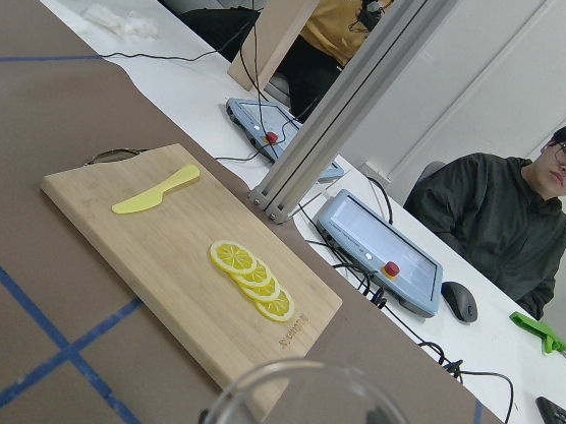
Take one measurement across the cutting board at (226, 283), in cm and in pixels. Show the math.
Real size ≈ 31.3 cm
Opposite edges: (116, 162), (292, 356)
Size in pixels = √((292 − 116)² + (356 − 162)²) = 262 px
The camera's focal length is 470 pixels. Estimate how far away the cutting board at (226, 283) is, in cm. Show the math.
Distance = focal length × real size ÷ size in pixels = 470 × 31.3 ÷ 262 = 56.1 cm
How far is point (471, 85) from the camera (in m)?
2.29
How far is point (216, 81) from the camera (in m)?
1.30
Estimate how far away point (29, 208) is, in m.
0.49
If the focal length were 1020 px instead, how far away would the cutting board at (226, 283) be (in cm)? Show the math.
Distance = focal length × real size ÷ size in pixels = 1020 × 31.3 ÷ 262 = 121.9 cm
